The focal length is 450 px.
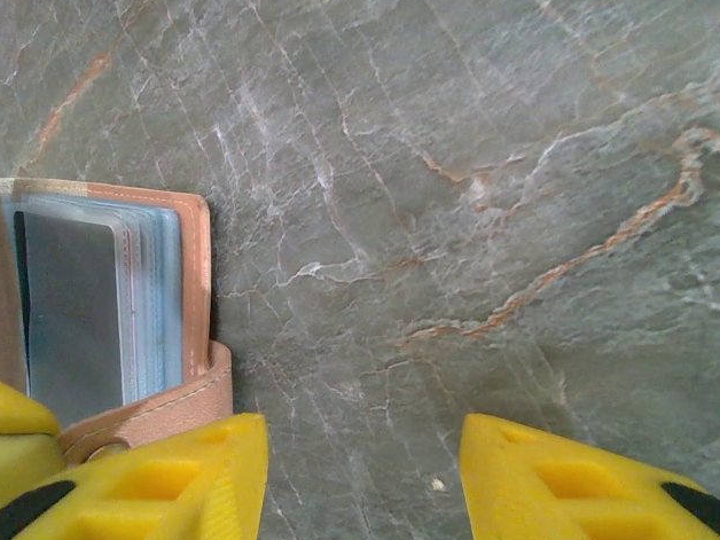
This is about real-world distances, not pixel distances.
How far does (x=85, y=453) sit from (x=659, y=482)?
10.2cm

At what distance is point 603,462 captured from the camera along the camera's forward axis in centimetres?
6.9

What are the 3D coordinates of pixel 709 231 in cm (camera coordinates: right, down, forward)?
(5.4, -0.6, 6.8)

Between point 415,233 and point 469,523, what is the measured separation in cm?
6.4

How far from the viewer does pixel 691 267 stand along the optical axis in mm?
70

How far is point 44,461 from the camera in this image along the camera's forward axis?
0.256 feet

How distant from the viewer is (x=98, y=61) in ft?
0.458

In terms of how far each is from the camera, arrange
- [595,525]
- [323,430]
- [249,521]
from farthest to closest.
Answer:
[323,430] → [249,521] → [595,525]

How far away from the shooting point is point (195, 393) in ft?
0.340

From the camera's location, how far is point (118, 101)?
13.7 cm

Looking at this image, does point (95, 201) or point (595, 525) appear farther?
point (95, 201)

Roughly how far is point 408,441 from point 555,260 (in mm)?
52

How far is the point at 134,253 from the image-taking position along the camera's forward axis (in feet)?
0.395

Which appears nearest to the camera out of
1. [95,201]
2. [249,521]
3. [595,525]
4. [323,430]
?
[595,525]

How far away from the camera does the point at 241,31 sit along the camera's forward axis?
109mm

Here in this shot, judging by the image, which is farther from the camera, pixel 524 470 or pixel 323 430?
pixel 323 430

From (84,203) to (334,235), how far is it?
8.0 centimetres

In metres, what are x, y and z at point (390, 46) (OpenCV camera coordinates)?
(0.006, -0.045, 0.090)

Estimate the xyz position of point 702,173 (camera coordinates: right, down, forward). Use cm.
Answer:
(5.3, -1.5, 6.8)

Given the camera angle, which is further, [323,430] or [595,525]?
[323,430]

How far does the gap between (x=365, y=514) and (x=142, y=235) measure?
0.302 ft

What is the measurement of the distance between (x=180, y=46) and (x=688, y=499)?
144 mm

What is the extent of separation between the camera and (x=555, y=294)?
0.265ft
